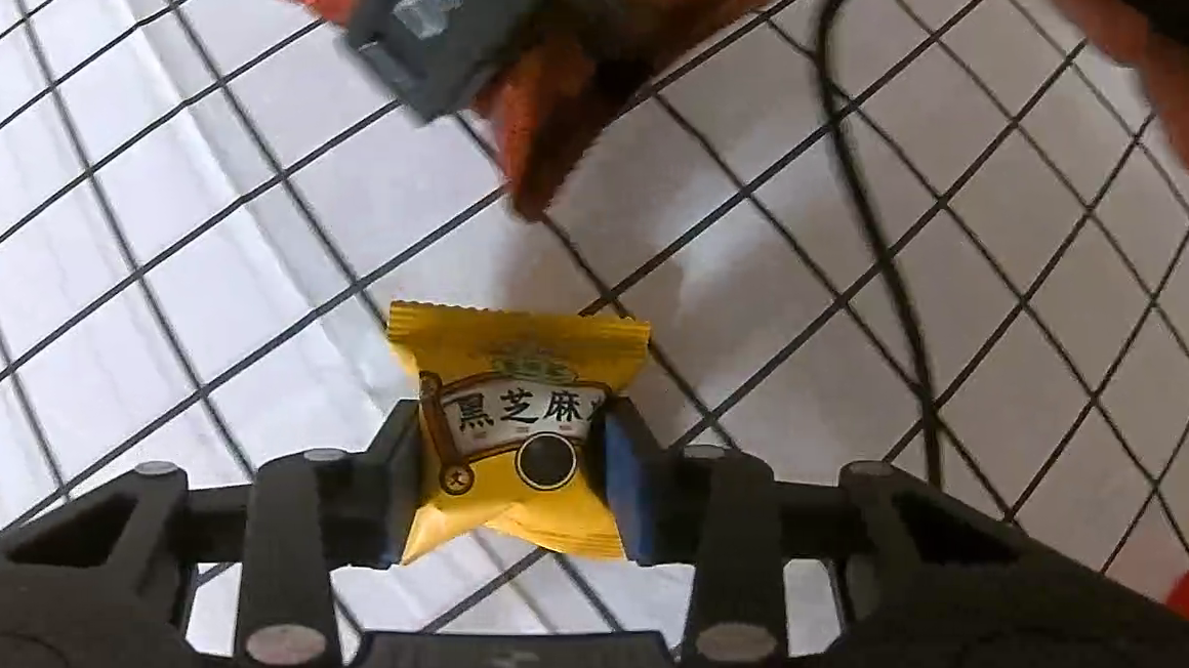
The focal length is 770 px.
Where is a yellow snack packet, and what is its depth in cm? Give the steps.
Position in the image: (511, 387)
Edge pixels: (503, 531), (520, 312)
Apparent span = √((520 - 503)² + (531 - 312)²) = 220 px
Real span ≈ 4.3 cm
Depth = focal length × real span / apparent span = 770 × 4.3 / 220 = 15.1 cm
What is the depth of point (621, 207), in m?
0.193
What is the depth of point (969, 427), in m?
0.171
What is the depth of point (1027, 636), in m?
0.052
